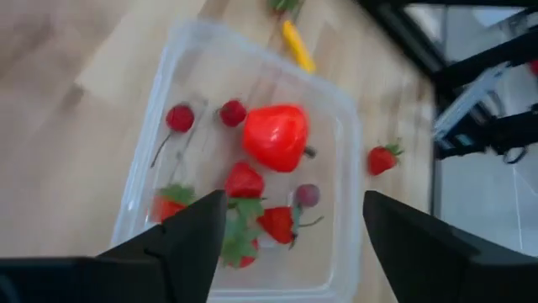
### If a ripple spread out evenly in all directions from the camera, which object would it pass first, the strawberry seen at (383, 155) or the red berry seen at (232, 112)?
the red berry

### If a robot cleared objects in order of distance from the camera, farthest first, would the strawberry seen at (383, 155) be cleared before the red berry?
yes

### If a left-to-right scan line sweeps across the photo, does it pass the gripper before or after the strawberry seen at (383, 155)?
before

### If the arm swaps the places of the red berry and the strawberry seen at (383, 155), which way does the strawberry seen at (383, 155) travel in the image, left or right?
left

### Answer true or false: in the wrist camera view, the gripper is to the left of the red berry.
false

